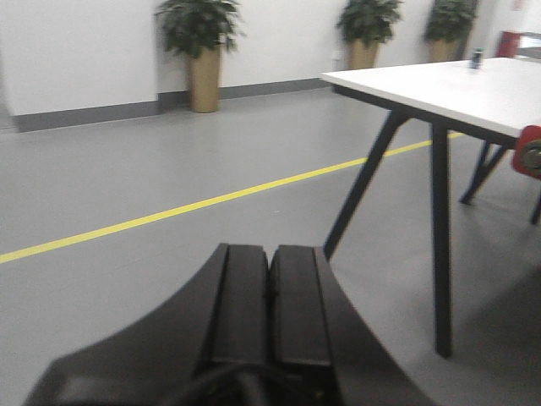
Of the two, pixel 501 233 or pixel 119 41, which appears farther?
pixel 119 41

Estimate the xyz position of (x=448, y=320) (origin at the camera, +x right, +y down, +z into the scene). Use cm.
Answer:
(54.5, 39.7, 122.2)

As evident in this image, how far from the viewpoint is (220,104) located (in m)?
3.768

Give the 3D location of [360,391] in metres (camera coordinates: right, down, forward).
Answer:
(0.016, 0.034, 0.069)

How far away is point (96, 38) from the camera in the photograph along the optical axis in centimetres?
288.7

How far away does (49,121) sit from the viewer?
2908 mm

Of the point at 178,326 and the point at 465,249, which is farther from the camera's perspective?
the point at 465,249

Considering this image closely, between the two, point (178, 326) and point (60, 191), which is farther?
point (60, 191)

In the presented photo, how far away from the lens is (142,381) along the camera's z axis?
0.212 feet

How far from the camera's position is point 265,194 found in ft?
7.108

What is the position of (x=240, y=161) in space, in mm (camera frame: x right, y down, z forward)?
(-125, -134, 2573)

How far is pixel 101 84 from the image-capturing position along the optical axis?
9.960 ft

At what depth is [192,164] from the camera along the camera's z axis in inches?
99.14

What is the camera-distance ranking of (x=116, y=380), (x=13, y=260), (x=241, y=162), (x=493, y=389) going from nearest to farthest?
(x=116, y=380), (x=493, y=389), (x=13, y=260), (x=241, y=162)

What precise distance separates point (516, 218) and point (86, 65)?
2.794 meters

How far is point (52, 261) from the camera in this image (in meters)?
1.585

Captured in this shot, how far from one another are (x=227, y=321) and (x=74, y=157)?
2.663 meters

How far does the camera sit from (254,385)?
7.5 centimetres

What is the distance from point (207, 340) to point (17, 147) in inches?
117.35

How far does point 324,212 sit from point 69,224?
115.2cm

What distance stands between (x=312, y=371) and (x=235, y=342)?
0.017m

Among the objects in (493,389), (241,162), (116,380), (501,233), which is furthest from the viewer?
(241,162)

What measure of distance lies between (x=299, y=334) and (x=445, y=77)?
4.621 feet
